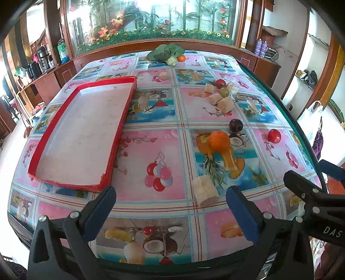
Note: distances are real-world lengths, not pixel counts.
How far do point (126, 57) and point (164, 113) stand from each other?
439 mm

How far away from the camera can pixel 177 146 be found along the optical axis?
21.4 cm

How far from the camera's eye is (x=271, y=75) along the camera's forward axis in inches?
41.30

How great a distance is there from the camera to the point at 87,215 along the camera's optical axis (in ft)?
0.208

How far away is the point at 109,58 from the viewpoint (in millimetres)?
485

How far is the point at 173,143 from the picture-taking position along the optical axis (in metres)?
0.217

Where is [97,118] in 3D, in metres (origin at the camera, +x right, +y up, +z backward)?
(-0.159, 0.064, -0.249)

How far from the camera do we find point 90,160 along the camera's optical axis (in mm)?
191

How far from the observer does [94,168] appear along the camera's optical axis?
18.4 cm

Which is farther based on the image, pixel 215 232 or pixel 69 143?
pixel 69 143

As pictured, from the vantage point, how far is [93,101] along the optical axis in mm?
287

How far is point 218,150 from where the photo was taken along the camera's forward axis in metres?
0.195

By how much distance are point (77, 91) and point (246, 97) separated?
0.504m

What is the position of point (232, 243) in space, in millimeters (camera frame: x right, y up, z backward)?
(78, -122, -122)

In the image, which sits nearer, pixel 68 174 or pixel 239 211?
pixel 239 211

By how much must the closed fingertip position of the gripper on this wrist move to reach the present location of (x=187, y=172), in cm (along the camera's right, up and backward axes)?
(2.4, 0.0, -5.7)

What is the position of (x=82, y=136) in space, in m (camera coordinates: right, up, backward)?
(-0.173, 0.022, -0.219)

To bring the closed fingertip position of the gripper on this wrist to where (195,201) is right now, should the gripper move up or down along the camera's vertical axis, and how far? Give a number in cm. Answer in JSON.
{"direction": "down", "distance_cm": 3.4}

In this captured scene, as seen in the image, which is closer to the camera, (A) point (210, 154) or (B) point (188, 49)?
(A) point (210, 154)

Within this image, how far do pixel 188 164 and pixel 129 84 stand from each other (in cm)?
26.7

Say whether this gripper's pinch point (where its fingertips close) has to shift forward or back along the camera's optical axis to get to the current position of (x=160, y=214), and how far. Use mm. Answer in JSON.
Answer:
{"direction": "forward", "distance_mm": 20}

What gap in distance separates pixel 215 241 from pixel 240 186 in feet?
0.289

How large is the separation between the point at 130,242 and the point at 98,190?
77 millimetres

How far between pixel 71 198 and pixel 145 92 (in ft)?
0.925

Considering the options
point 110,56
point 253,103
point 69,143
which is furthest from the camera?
point 110,56

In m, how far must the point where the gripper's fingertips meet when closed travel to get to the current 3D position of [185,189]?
0.051

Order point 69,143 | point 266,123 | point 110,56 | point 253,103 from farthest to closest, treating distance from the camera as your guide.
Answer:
1. point 110,56
2. point 253,103
3. point 266,123
4. point 69,143
